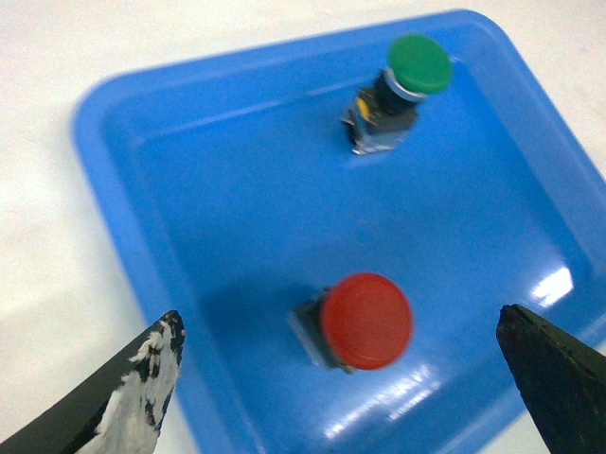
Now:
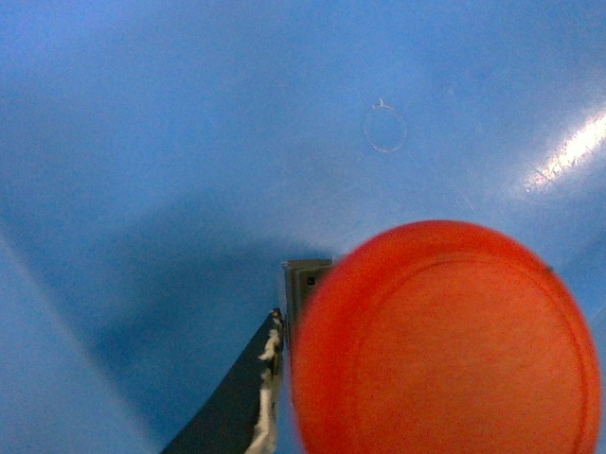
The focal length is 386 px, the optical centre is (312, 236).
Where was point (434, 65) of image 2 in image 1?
[399, 207]
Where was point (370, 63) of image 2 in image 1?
[365, 204]
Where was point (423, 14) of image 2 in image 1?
[395, 182]
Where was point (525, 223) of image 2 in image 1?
[446, 295]
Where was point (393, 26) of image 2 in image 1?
[379, 186]
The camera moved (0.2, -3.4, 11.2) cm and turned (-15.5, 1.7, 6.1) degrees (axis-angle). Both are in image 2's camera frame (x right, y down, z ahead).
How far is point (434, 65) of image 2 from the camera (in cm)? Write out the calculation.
Same point in image 1: (399, 207)
Lens distortion: small
Corrected for the turn = (399, 207) rotated by (15.5, -1.7, -6.1) degrees = (383, 89)
Parallax in x = 383 - 434 = -51 px
Pixels from centre = 383 - 312 = 71 px
Depth = (focal length * move right - pixels from centre * move ahead) / parallax = (386 * 0.2 - 71 * 11.2) / (-51) = (77.2 - 795.2) / (-51) = -718 / (-51) = 14.1 cm
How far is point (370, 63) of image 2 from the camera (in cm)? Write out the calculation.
Same point in image 1: (365, 204)
Lens distortion: small
Corrected for the turn = (365, 204) rotated by (15.5, -1.7, -6.1) degrees = (347, 89)
Parallax in y = 89 - 63 = 26 px
Pixels from centre = 89 - 236 = -147 px
Depth = (focal length * move down - pixels from centre * move ahead) / parallax = (386 * (-3.4) - (-147) * 11.2) / 26 = (-1312.4 - (-1646.4)) / 26 = 334 / 26 = 12.8 cm
